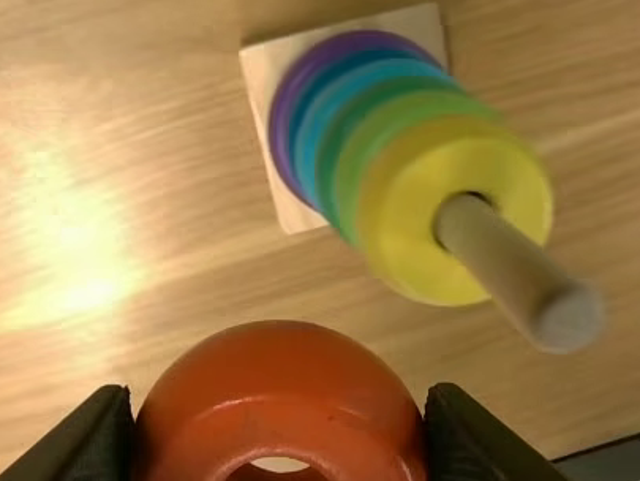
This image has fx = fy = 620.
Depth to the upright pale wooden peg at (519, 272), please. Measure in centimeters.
11.7cm.
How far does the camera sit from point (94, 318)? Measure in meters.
0.296m.
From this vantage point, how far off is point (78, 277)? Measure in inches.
11.3in.
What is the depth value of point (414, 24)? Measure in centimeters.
25.0cm.
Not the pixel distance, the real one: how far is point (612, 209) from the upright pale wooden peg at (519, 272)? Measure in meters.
0.231m.
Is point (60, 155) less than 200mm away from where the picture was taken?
No.
